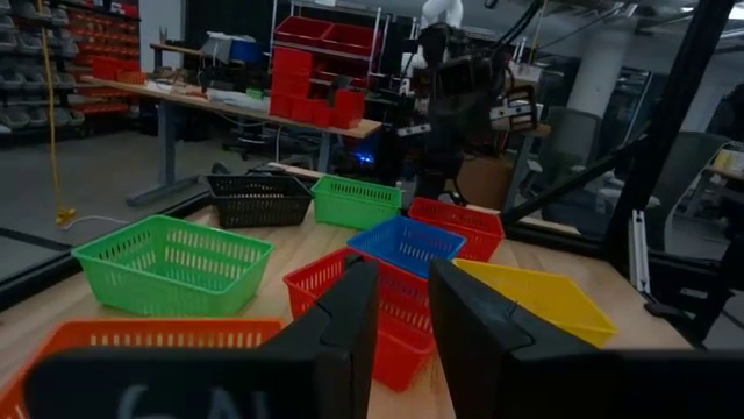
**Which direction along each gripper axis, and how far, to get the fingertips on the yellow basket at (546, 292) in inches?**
Right 8.2 inches, down 7.9 inches and forward 12.5 inches

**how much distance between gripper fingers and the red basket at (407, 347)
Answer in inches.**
8.7 inches

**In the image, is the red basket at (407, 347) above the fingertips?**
No

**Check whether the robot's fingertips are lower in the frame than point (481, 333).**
No

